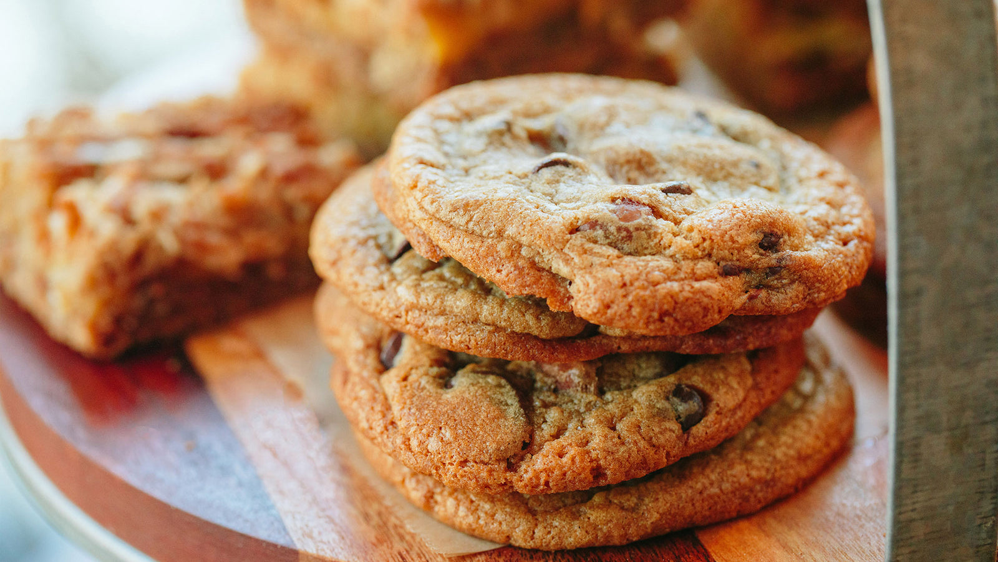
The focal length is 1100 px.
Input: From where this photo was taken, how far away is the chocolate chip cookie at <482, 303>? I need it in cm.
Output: That's 19.3 cm.
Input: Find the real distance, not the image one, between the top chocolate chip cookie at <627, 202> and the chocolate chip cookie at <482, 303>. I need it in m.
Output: I'd say 0.031 m.
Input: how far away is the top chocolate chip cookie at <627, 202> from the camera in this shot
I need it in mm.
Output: The top chocolate chip cookie at <627, 202> sits about 186 mm away.
